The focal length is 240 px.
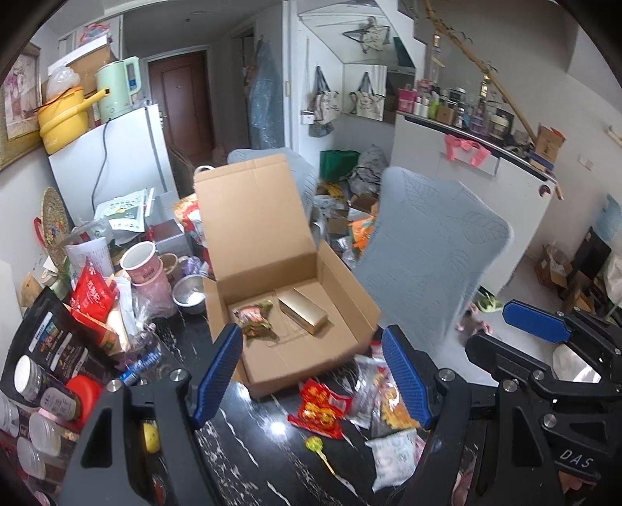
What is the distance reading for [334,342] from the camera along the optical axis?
459 millimetres

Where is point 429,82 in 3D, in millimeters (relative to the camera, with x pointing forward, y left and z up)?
(1232, -892, 1352)

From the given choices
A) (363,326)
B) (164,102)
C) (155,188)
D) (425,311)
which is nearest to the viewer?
(363,326)

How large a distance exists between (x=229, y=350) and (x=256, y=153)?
0.851 meters

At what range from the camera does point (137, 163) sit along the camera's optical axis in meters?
0.698

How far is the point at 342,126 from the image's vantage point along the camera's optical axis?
206.0 cm

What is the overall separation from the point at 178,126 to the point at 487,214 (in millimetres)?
3849

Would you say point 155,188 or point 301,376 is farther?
point 155,188

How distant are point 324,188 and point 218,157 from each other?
75.39 inches

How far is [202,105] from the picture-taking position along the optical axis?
2.804m

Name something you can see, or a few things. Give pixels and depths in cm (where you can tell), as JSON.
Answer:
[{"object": "green-red snack packet", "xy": [254, 317], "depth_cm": 44.0}, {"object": "grey chair", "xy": [432, 248], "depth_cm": 64.5}, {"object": "white fridge", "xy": [113, 163]}, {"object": "gold bar pack", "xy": [302, 311], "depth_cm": 46.7}, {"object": "lollipop", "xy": [317, 448], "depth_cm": 29.4}, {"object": "open cardboard box", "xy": [350, 300], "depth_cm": 44.5}]

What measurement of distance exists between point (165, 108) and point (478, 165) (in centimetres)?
377.1

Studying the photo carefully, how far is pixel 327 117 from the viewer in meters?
1.786

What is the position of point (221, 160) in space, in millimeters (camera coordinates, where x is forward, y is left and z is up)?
(3095, 1300, 1503)

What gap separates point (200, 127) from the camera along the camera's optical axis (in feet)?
9.816

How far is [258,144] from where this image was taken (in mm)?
1980

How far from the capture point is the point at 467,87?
3.429 feet

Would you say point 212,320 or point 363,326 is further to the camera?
point 363,326
